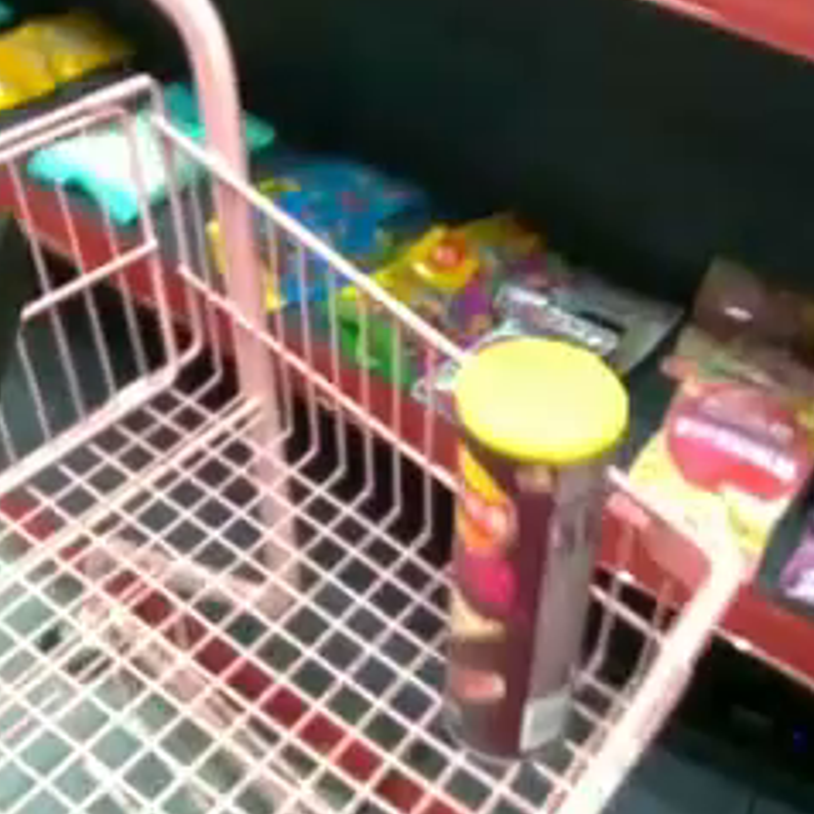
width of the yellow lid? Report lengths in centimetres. 7.0
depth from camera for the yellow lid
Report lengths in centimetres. 46.2
